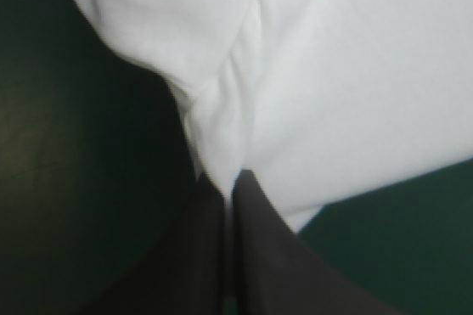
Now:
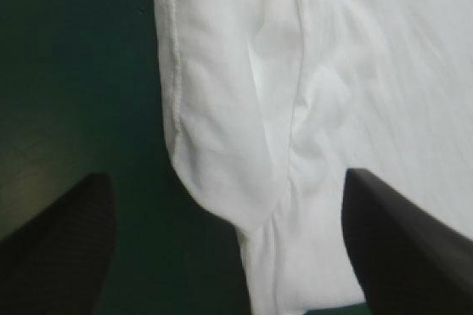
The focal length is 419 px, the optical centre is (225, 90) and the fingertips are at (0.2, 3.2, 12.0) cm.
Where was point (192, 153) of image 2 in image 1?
out of view
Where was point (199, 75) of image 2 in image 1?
out of view
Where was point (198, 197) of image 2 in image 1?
[102, 31]
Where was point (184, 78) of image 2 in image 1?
out of view
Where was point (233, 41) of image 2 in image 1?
out of view
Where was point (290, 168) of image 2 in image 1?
out of view
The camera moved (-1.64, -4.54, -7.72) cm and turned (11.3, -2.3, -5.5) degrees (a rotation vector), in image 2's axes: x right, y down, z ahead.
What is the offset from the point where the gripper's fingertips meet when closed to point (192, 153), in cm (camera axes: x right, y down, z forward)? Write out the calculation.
Same point in image 1: out of view, so can't triangulate
Depth by eye ≈ 19.6 cm
Right of the camera = (x - centre x) · depth / focal length = (192 - 225) · 19.6 / 419 = -1.5 cm
Down from the camera = (y - centre y) · depth / focal length = (153 - 90) · 19.6 / 419 = 2.9 cm
Offset = (right, down, depth) - fingertips = (-1.5, 2.9, 19.6) - (0.2, 3.2, 12.0) = (-1.7, -0.3, 7.6) cm
Between the fingers? no
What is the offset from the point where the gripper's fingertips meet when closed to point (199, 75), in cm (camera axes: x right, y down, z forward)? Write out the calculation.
Same point in image 1: out of view, so can't triangulate
Depth by eye ≈ 18.9 cm
Right of the camera = (x - centre x) · depth / focal length = (199 - 225) · 18.9 / 419 = -1.2 cm
Down from the camera = (y - centre y) · depth / focal length = (75 - 90) · 18.9 / 419 = -0.7 cm
Offset = (right, down, depth) - fingertips = (-1.2, -0.7, 18.9) - (0.2, 3.2, 12.0) = (-1.4, -3.9, 6.9) cm
Between the fingers? no
